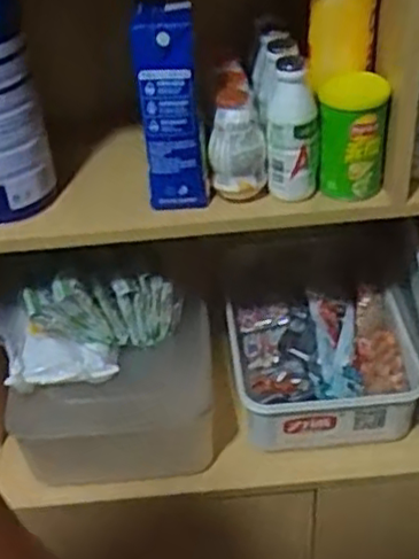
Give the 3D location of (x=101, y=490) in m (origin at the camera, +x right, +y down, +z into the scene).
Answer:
(-0.133, 0.261, 0.917)

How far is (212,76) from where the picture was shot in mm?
808

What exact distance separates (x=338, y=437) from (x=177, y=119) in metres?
0.426

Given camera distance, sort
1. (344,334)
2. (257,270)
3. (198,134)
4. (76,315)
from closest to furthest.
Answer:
(198,134), (76,315), (344,334), (257,270)

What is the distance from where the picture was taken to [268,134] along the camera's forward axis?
777 mm

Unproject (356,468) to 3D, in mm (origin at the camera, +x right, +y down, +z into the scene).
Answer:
(181, 234, 918)

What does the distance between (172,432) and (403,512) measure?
318 mm

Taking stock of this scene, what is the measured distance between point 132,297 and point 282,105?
297 millimetres

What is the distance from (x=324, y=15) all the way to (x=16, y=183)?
35.1cm

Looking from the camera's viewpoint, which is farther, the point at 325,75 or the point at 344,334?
the point at 344,334

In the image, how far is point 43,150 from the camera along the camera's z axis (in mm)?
820

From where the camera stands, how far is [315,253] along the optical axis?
3.871 ft

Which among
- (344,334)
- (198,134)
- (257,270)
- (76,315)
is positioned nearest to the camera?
(198,134)

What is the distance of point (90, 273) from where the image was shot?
35.72 inches

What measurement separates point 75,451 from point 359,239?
52.4cm

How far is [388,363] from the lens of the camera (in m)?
0.944

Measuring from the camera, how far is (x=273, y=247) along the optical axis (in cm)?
121.0

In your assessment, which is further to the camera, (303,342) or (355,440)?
(303,342)

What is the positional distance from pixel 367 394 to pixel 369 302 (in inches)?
6.15

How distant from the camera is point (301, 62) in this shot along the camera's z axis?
744 mm

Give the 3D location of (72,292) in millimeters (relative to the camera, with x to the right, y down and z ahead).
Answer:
(-158, 15, 877)

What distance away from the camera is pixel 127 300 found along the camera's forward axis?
91.7 cm

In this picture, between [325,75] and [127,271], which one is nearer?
[325,75]
